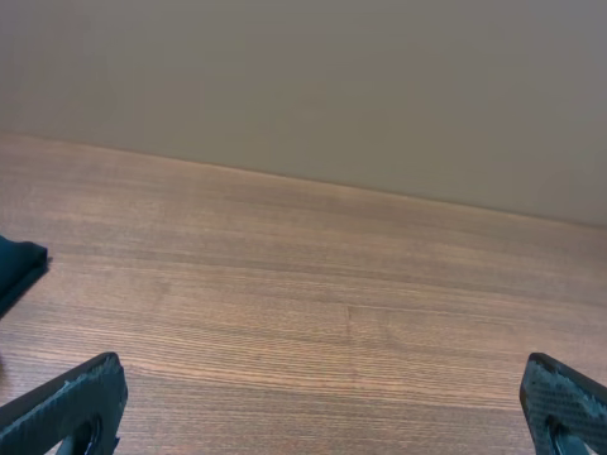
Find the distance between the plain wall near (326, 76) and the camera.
54.3 centimetres
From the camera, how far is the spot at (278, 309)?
36.8 centimetres
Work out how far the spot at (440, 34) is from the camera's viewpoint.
51.3 centimetres
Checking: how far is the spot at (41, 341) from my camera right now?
29.8 centimetres
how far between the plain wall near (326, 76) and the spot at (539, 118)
31.2 centimetres
